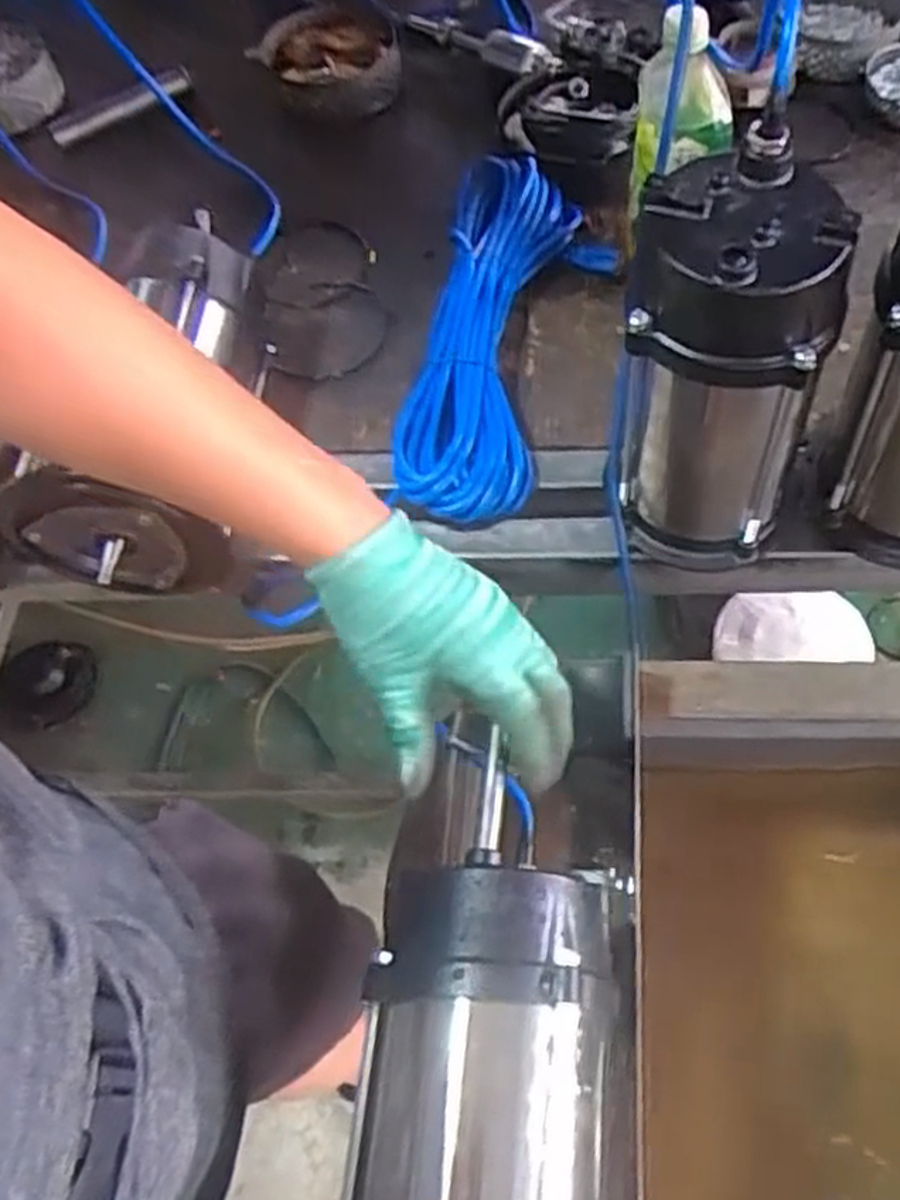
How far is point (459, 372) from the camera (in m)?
0.78
